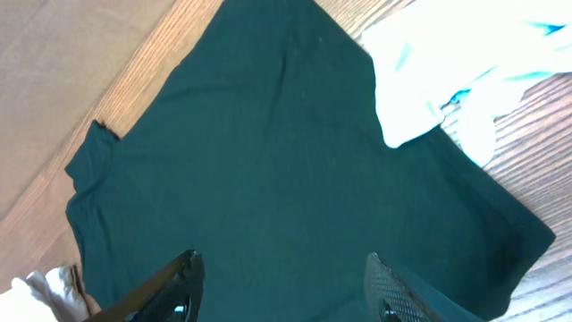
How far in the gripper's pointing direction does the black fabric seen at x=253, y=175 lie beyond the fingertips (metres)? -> 0.270 metres.
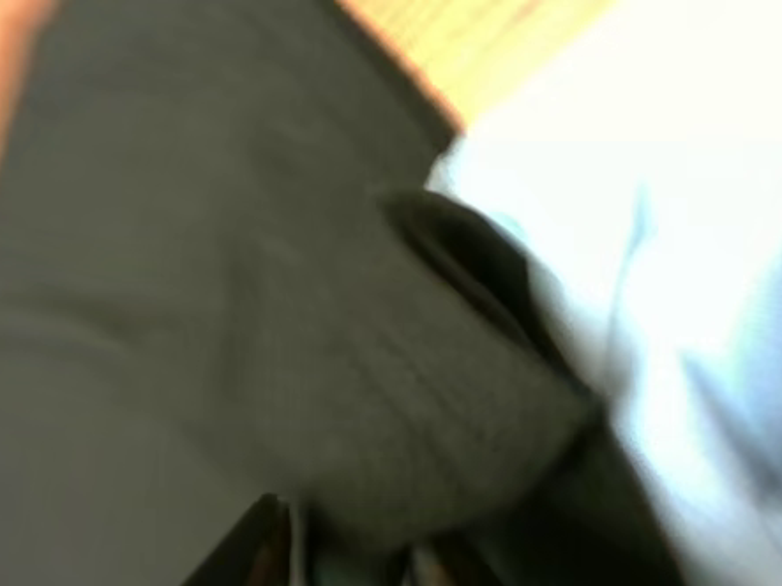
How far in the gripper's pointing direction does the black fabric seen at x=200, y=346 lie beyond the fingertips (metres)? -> 0.092 metres.
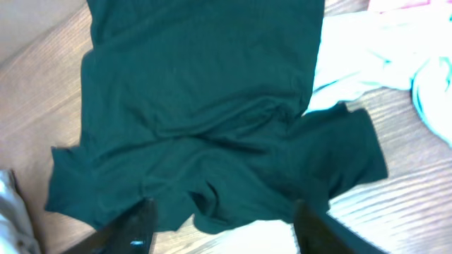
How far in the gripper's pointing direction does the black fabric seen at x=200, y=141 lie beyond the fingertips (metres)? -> 0.297 metres.
